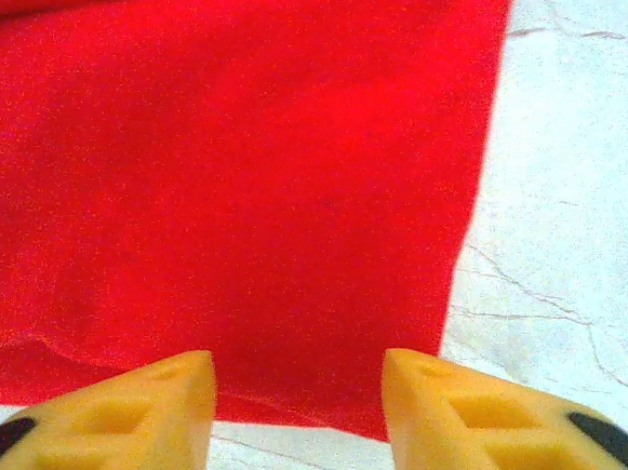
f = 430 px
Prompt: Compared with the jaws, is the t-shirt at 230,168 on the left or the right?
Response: left

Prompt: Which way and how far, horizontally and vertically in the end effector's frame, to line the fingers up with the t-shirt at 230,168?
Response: left by 1.9 cm / up by 3.0 cm

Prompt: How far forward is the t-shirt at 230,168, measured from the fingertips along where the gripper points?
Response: 4.8 cm

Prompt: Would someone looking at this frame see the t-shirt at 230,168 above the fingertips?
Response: yes

